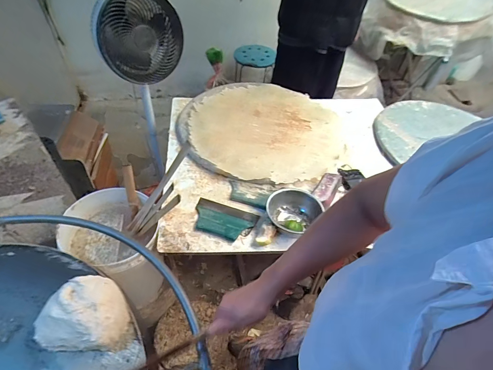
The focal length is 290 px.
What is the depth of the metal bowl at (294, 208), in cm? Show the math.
Endpoints: (265, 210), (324, 210)
Actual span ≈ 17.5 cm
Span in pixels = 324 - 265 = 59 px
Distance from the camera = focal length · actual span / span in pixels = 290 · 17.5 / 59 = 86.0 cm
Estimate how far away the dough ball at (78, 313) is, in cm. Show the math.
Endpoints: (33, 323), (133, 323)
Actual span ≈ 16.4 cm
Span in pixels = 133 - 33 = 100 px
Distance from the camera = focal length · actual span / span in pixels = 290 · 16.4 / 100 = 47.6 cm
